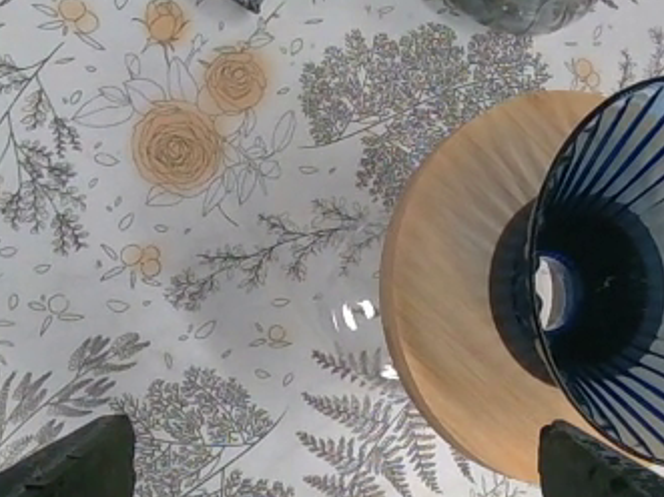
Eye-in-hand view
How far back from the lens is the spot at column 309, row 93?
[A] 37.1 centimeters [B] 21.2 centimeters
[A]
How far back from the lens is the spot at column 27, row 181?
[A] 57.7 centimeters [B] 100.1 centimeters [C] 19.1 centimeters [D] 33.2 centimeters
[D]
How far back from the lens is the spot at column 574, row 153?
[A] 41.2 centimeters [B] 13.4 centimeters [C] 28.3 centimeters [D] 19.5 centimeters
[D]
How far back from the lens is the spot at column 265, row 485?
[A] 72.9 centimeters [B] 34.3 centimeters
[B]
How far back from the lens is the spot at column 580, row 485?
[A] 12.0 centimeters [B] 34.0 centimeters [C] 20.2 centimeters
[A]
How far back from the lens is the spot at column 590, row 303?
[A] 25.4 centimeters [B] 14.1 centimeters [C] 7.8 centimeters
[A]
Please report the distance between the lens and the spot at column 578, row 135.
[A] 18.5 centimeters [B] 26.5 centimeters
[A]
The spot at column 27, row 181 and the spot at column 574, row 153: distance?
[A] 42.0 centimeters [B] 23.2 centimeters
[B]
